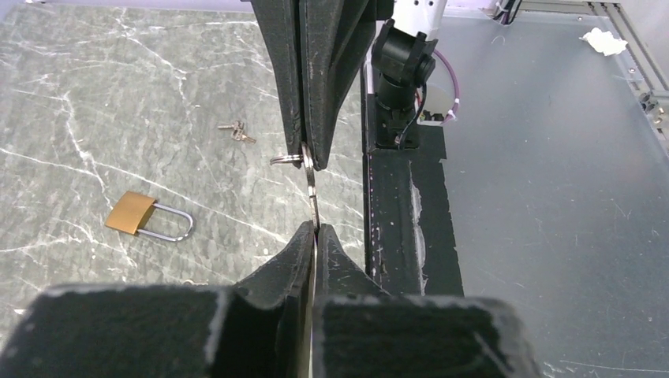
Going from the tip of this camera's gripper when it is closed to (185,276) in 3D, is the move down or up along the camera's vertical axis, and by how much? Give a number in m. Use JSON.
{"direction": "down", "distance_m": 0.093}

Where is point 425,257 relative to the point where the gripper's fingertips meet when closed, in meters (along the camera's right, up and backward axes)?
(0.130, -0.072, -0.311)

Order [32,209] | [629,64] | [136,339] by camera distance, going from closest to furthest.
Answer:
1. [136,339]
2. [32,209]
3. [629,64]

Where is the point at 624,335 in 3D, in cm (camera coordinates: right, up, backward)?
(36.5, -18.2, -42.3)

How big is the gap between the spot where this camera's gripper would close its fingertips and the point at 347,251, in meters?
0.324

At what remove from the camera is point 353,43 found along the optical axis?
154 mm

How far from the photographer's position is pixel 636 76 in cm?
65.6

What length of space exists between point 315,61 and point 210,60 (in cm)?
59.2

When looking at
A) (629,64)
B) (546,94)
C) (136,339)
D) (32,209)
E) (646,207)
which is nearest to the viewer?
(136,339)

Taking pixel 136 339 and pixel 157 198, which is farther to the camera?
pixel 157 198

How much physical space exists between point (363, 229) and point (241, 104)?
0.303 meters

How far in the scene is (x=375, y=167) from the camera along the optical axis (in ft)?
1.739

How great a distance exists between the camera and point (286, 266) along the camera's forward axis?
0.309 feet

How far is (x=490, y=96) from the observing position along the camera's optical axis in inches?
24.02

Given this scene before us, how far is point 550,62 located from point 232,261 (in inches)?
27.24

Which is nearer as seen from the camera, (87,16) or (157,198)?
(157,198)

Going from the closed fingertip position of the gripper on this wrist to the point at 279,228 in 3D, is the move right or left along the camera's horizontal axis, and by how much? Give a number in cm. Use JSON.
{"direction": "left", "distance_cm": 6.9}

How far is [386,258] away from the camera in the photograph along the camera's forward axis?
0.461 metres

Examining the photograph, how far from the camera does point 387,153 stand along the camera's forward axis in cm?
54.3

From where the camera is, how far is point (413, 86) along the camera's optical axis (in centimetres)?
52.5

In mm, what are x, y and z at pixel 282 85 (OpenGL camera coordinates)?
(-20, 40, -130)

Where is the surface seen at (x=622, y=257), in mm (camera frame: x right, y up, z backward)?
(407, -93, -474)

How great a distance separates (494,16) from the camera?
0.718 metres

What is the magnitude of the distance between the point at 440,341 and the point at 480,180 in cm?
53.8

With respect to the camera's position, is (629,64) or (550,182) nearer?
(550,182)

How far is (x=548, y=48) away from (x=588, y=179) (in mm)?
312

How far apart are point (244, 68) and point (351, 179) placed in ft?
0.989
